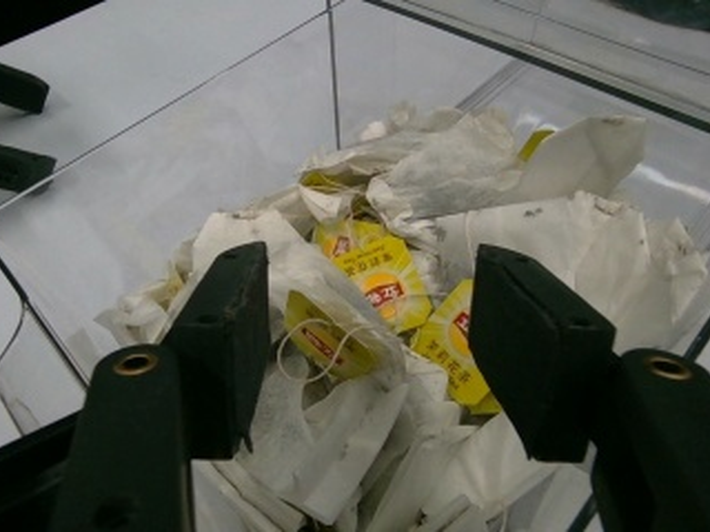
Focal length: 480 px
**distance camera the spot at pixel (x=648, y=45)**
Maybe 28.8cm.

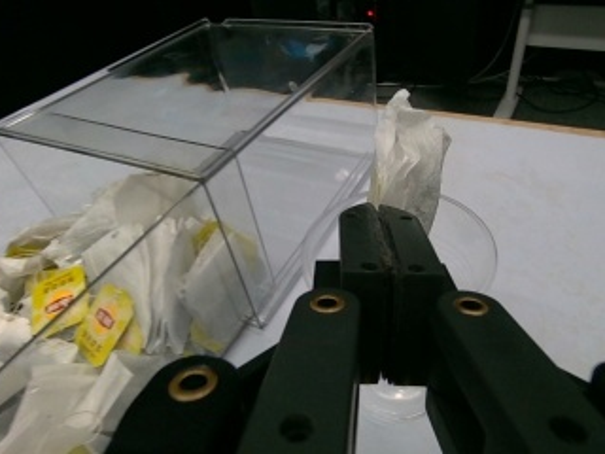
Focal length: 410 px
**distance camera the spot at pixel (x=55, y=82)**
Maybe 109.3cm.

